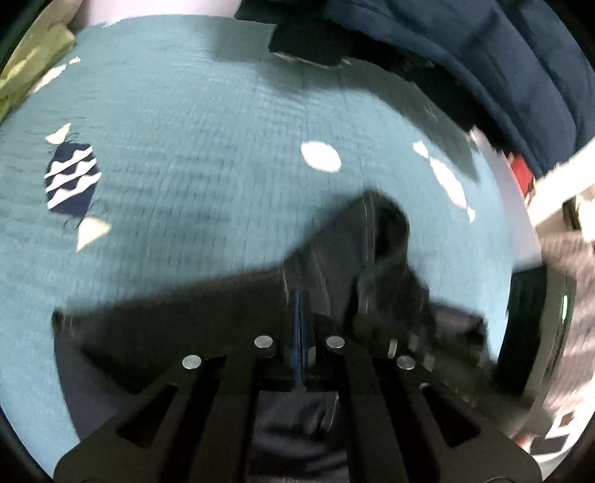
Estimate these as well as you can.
Who is nearer to the camera, point x=330, y=138 or point x=250, y=146? point x=250, y=146
Does point x=327, y=175 appear deeper in the image than point x=177, y=217? Reply YES or NO. YES
Can you tell how far point x=224, y=133 is from the camera (m)? A rough figure will do. Digits only. 0.20
From the camera, how far is point x=319, y=129 (m)? A rough figure will do. Digits only. 0.25
Is point x=281, y=257 in excess of 0.08 metres from the lens? Reply YES or NO. YES
How far off is point x=250, y=146 from point x=224, y=133 (m)? A rough figure will do. Digits only. 0.03
Please give distance of point x=281, y=257 from point x=177, y=217. Report lengths in m. A rough figure will do. Digits only. 0.09
